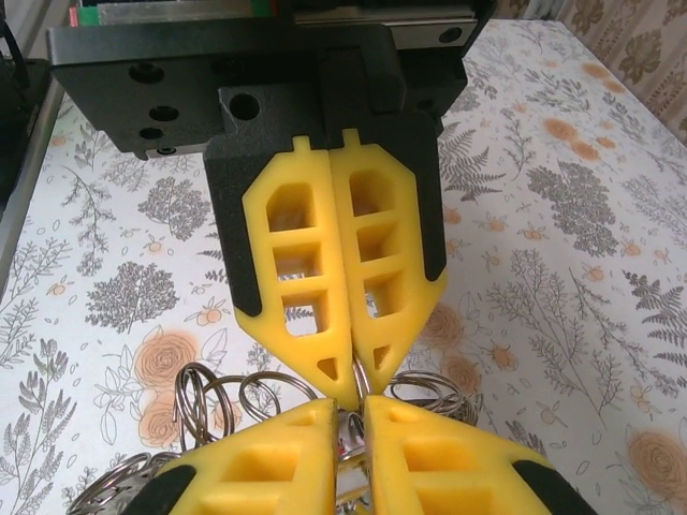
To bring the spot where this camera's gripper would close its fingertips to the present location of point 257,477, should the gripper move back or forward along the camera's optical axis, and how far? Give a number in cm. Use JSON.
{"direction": "back", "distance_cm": 2.1}

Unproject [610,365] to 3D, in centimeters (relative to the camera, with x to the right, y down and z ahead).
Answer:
(20.2, 8.3, 31.7)

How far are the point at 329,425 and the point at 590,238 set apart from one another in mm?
398

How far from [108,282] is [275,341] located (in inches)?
10.63

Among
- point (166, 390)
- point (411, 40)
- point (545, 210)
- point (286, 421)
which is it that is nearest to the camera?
point (286, 421)

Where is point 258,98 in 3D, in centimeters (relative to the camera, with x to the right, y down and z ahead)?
(-1.9, -3.5, 9.2)

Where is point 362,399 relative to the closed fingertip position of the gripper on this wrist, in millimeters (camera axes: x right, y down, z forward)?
(3, -2, 6)

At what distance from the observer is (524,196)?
1.375 feet

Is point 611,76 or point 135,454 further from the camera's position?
point 611,76

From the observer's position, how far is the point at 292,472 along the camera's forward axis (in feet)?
0.236

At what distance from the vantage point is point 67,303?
297mm

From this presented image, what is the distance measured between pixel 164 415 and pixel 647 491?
1.023ft

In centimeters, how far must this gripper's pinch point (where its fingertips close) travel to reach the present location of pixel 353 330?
1.9

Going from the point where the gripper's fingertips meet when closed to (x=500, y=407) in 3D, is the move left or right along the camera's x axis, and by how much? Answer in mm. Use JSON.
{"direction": "right", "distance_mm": 106}

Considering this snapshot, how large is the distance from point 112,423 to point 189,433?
48 millimetres

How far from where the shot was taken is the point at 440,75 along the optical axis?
0.403ft

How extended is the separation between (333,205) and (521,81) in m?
0.563

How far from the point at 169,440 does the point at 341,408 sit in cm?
20.1

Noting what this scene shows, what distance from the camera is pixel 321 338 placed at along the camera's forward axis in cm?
9.6

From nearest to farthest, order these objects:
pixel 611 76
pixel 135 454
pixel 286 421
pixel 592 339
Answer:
1. pixel 286 421
2. pixel 135 454
3. pixel 592 339
4. pixel 611 76

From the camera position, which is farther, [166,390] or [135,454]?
[166,390]

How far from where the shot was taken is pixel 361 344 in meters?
0.099

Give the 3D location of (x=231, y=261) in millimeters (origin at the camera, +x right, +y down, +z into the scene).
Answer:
(-25, 1, 90)

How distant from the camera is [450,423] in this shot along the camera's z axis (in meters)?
0.076

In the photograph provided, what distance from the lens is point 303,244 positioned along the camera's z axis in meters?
0.093

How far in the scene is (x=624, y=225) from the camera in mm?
411

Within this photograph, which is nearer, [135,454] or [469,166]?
[135,454]
